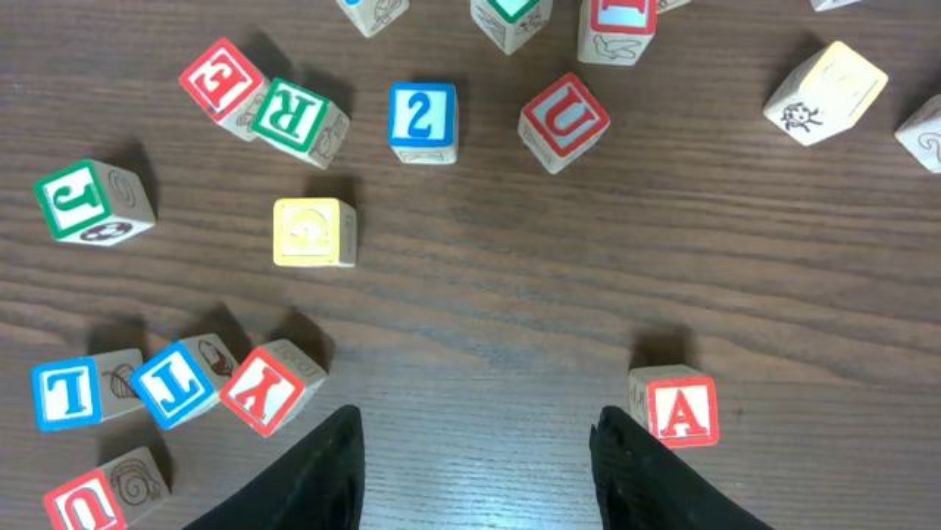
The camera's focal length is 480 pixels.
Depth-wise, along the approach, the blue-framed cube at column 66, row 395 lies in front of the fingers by 9.6 cm.
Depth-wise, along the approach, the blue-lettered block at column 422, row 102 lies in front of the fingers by 15.7 cm.
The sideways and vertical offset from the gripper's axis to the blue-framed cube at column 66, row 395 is 18.4 cm left and 7.5 cm down.
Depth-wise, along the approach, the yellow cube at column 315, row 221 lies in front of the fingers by 13.1 cm.
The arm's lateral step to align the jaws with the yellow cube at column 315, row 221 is 7.1 cm left.
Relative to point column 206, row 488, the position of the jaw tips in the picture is higher.
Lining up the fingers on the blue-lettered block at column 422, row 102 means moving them 2.3 cm left and 4.3 cm up.
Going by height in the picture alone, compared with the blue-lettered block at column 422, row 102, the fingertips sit lower.
